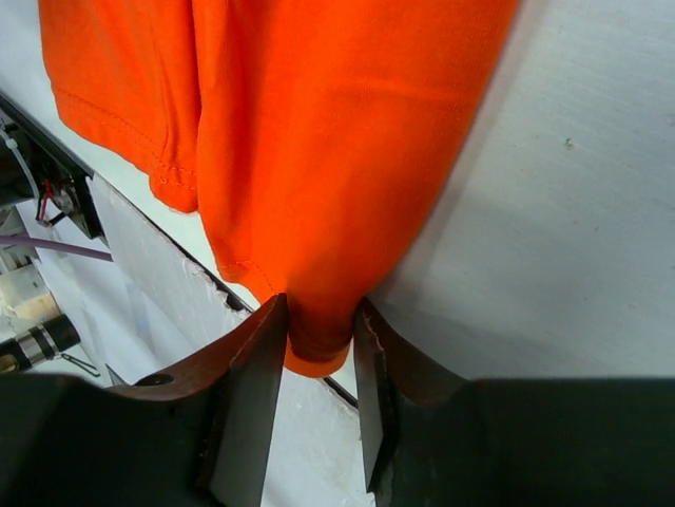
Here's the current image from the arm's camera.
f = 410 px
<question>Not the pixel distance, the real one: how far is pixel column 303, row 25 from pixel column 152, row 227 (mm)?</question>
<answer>186 millimetres</answer>
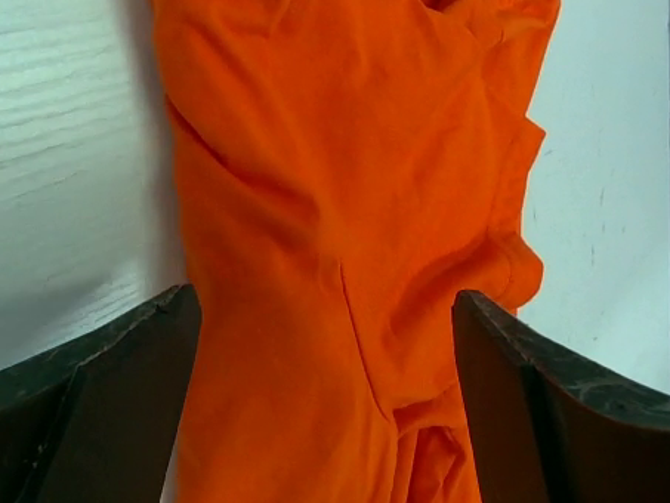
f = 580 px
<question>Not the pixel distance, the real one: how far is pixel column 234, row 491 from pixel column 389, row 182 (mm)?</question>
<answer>125 millimetres</answer>
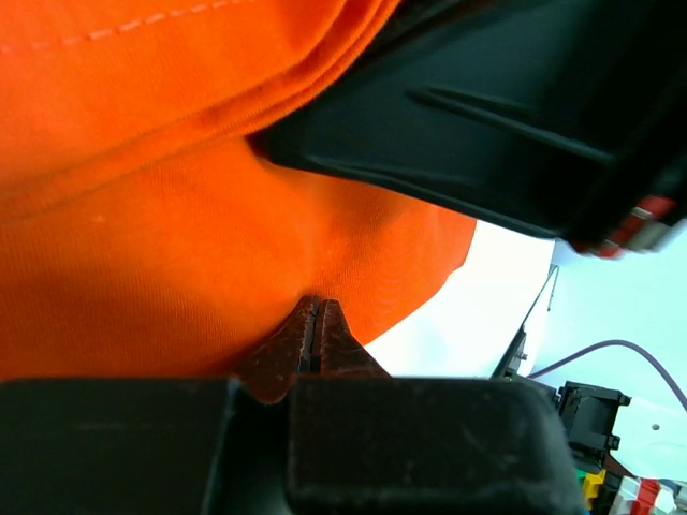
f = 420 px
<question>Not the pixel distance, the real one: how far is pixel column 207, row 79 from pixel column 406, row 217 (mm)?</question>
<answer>110 millimetres</answer>
